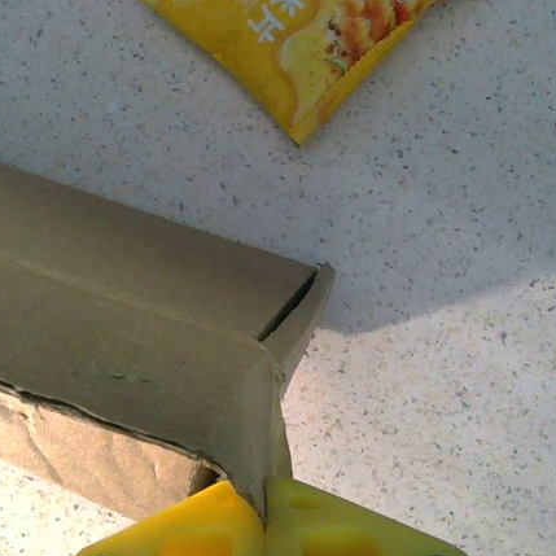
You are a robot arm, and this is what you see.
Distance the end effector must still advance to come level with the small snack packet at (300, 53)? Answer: Measured along the approach axis, the fingertips are short of the small snack packet at (300, 53) by 0.215 meters.
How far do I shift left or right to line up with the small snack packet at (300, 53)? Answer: To be in line with the small snack packet at (300, 53), the fingertips should slide 0.018 meters right.
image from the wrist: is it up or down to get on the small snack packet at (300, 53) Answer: In the camera picture, the jaws need to travel toward the small snack packet at (300, 53) by going up.
